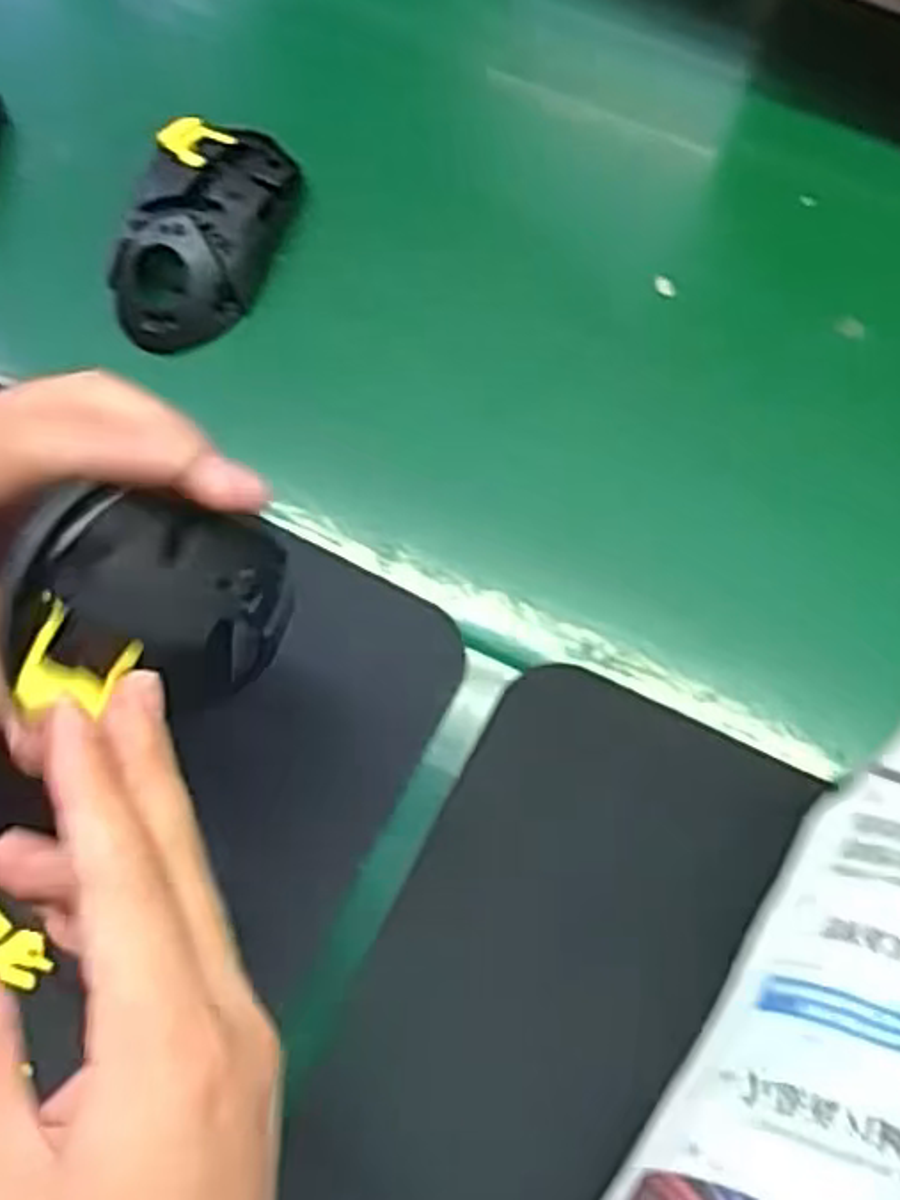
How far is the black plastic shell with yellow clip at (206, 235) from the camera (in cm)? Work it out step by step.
Edge pixels: (243, 128), (162, 355)
Physical size ≈ 11.0 cm
Apparent size = √((243 - 162)² + (355 - 128)²) = 241 px
Focal length ≈ 1060 px
Depth = focal length · physical size / apparent size = 1060 · 11.0 / 241 = 48.4 cm
